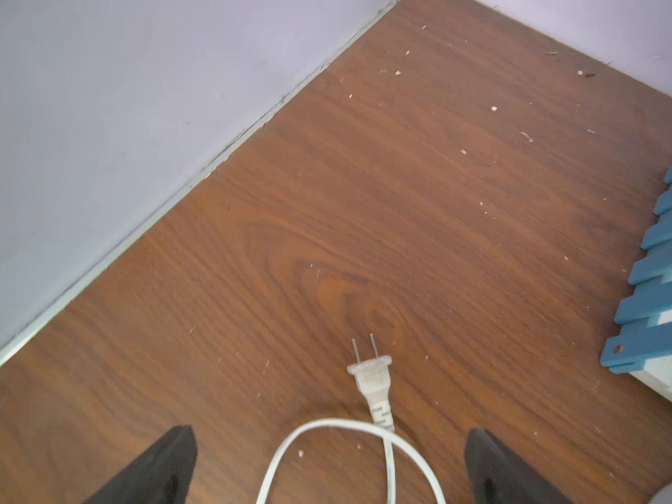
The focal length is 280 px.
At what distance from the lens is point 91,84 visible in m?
0.176

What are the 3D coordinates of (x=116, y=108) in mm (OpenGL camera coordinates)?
(-154, 94, -195)

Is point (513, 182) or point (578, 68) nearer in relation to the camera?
point (513, 182)

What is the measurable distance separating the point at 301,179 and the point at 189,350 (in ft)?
0.521

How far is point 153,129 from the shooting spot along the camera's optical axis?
8.77 inches

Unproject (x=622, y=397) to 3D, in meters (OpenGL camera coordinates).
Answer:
(0.214, -0.101, -0.215)

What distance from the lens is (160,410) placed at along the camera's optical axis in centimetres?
17.3

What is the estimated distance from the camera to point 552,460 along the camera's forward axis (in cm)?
19.0

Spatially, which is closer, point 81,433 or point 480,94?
point 81,433

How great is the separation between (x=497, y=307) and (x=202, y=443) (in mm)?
231

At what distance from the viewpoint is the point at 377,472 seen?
0.172 m

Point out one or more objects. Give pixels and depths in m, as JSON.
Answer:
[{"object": "two-prong plug", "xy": [370, 375], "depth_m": 0.191}]

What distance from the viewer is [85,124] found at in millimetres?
183

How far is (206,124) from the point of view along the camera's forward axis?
256 mm

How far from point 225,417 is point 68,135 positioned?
0.198 meters

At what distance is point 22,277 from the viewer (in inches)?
7.43

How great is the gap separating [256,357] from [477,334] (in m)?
0.166

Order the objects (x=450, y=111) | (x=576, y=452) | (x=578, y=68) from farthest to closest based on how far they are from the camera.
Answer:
(x=578, y=68) → (x=450, y=111) → (x=576, y=452)
